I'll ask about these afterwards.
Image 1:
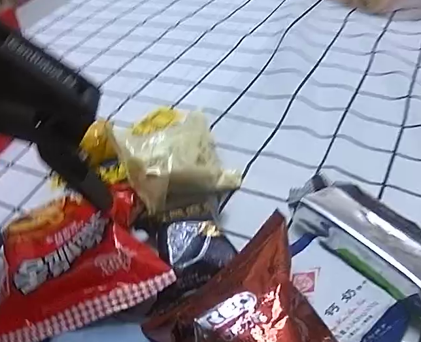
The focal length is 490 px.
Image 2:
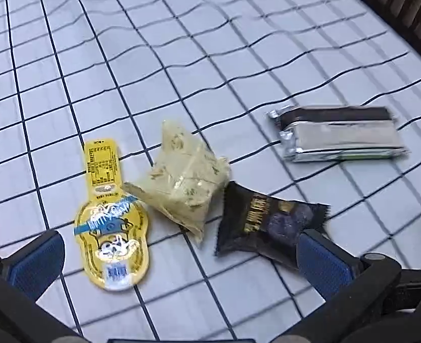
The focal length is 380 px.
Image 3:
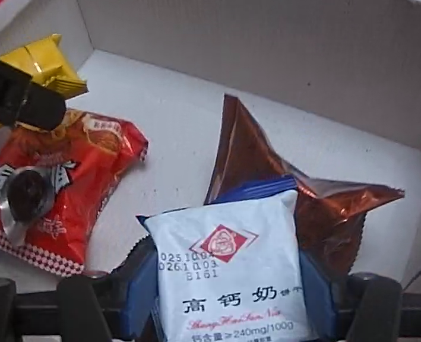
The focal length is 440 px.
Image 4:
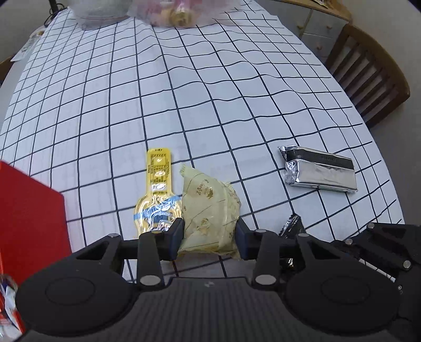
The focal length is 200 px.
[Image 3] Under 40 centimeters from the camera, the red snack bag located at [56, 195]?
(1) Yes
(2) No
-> 1
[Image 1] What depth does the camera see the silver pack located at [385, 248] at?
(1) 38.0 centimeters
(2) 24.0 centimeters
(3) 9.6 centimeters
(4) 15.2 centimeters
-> 2
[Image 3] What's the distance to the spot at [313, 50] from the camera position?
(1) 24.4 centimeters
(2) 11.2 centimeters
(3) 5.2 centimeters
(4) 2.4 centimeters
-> 1
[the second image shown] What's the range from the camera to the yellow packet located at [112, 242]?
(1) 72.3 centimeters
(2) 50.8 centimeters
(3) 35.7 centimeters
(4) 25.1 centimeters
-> 4
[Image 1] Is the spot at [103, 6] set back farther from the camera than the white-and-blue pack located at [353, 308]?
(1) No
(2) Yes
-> 2
